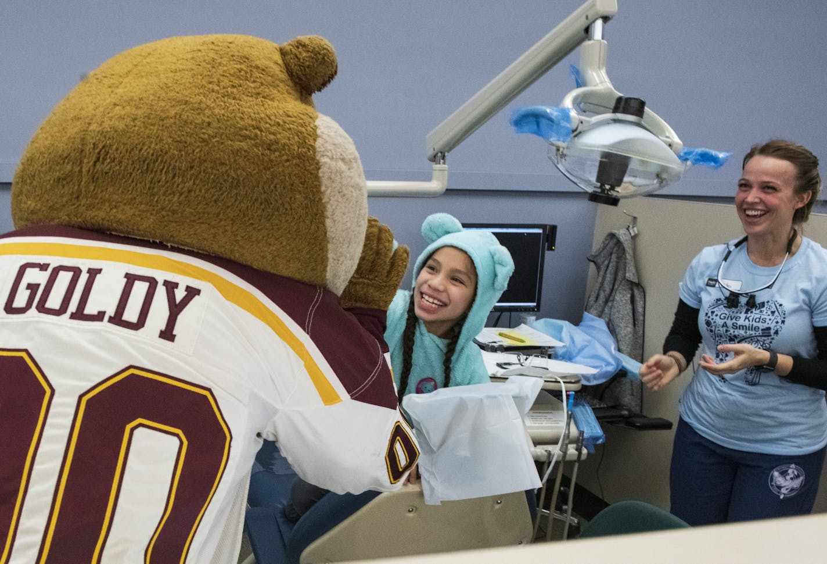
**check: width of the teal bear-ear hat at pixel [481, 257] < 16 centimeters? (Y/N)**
N

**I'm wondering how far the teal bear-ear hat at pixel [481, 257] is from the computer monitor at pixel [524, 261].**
approx 117 centimeters

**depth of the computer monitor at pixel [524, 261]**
Maybe 381 centimeters.

